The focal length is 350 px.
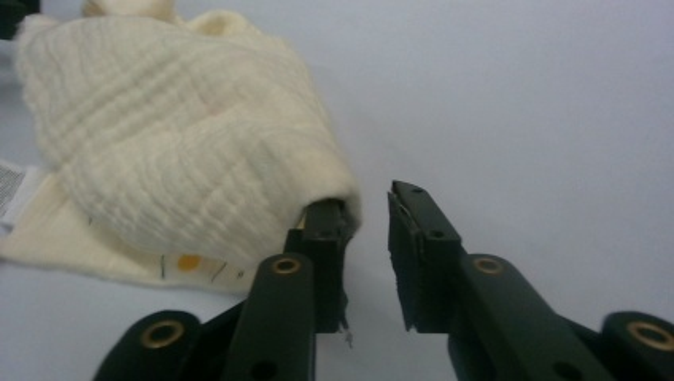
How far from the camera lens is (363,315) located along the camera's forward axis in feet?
0.448

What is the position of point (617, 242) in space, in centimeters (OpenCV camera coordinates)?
(11.6, 2.2, 14.2)

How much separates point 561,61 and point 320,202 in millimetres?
189

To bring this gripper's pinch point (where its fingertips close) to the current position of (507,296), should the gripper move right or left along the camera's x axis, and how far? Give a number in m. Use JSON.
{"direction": "right", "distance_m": 0.021}

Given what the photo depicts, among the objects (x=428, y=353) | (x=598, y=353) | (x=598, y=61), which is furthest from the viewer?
(x=598, y=61)

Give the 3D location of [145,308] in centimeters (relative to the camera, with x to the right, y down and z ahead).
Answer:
(-8.1, 5.1, 14.6)

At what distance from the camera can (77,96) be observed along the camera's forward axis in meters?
0.148

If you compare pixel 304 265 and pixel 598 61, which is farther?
pixel 598 61

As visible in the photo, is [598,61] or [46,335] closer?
[46,335]

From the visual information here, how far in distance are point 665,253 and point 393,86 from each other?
0.146m

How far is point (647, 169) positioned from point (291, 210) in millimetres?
167

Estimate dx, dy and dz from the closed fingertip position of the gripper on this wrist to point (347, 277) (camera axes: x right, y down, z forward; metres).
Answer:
(-0.004, 0.030, 0.033)

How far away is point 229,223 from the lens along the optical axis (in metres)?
0.112

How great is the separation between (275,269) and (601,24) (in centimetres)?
25.9

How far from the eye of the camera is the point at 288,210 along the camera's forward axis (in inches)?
4.00

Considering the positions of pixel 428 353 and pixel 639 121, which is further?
pixel 639 121

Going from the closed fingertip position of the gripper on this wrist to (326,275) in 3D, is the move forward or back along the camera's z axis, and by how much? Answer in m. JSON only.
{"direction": "back", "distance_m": 0.036}

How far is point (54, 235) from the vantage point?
0.167m

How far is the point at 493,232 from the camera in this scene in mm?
149

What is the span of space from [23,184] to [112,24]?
10.3cm

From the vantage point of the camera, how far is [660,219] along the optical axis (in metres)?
0.145

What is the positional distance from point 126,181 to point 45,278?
0.076 m

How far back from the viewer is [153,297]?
5.85 inches

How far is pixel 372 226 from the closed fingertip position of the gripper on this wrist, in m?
0.046

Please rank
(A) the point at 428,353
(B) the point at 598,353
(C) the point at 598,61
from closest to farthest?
(B) the point at 598,353 < (A) the point at 428,353 < (C) the point at 598,61

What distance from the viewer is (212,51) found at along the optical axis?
0.149 metres

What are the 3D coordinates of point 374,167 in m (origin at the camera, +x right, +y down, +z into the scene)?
(0.019, -0.011, 0.173)
